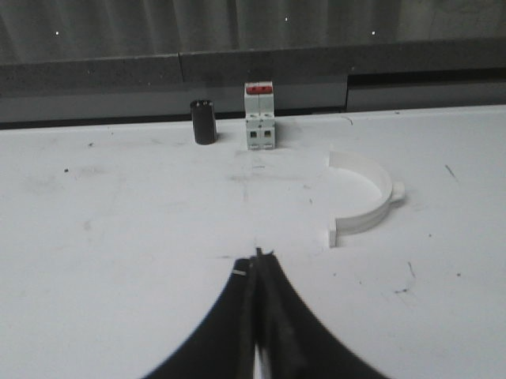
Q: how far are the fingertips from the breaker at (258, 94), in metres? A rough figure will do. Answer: 0.38 metres.
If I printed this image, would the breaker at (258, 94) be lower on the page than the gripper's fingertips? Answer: No.
